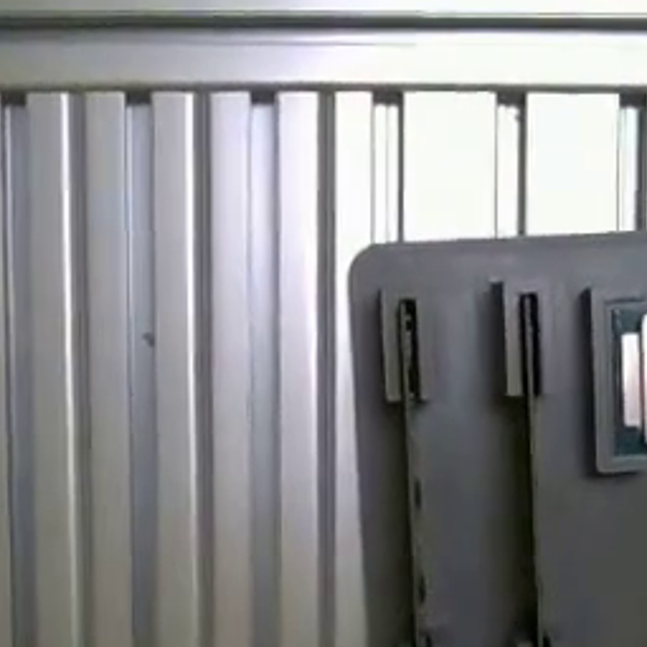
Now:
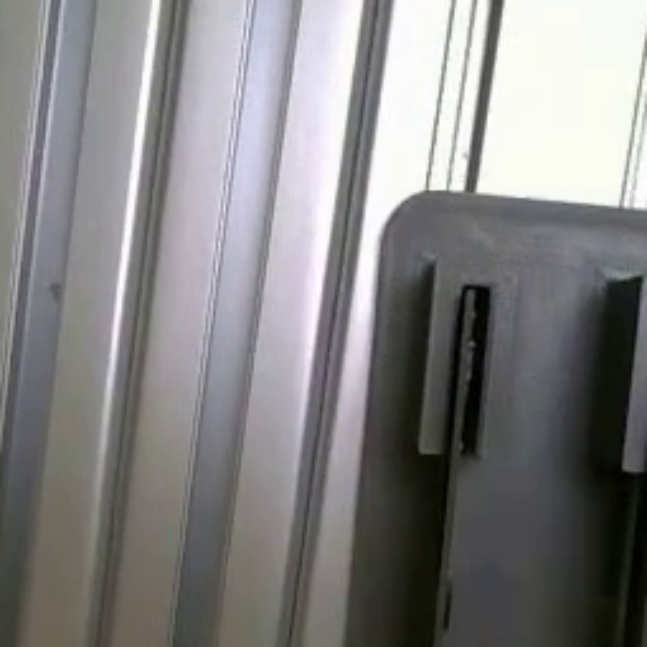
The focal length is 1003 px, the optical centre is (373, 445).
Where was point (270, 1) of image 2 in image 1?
[260, 140]
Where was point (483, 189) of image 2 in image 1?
[406, 237]
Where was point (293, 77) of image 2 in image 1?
[279, 186]
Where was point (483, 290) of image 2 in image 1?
[411, 301]
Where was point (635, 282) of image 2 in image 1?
[500, 284]
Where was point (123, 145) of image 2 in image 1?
[180, 243]
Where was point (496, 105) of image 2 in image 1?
[407, 185]
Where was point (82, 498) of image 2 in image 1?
[184, 465]
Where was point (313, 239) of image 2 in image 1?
[306, 284]
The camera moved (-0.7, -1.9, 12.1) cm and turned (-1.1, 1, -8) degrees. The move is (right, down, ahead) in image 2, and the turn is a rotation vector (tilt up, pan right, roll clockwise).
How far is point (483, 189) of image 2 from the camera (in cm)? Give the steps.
Match in image 1: (406, 237)
Lens distortion: small
With the camera's turn undone = (406, 237) rotated by (1.1, -1, 8) degrees = (419, 222)
Shift in x = 419 − 483 = -64 px
Pixels from centre = 419 − 373 = 46 px
Depth = (focal length × move right − pixels from centre × move ahead) ÷ shift = (1003 × (-0.7) − 46 × 12.1) ÷ (-64) = (-702.1 − 556.6) ÷ (-64) = -1258.7 ÷ (-64) = 19.7 cm
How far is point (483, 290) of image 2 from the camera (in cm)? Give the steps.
Match in image 1: (411, 301)
Lens distortion: small
With the camera's turn undone = (411, 301) rotated by (1.1, -1, 8) degrees = (415, 287)
Shift in x = 415 − 483 = -68 px
Pixels from centre = 415 − 373 = 42 px
Depth = (focal length × move right − pixels from centre × move ahead) ÷ shift = (1003 × (-0.7) − 42 × 12.1) ÷ (-68) = (-702.1 − 508.2) ÷ (-68) = -1210.3 ÷ (-68) = 17.8 cm
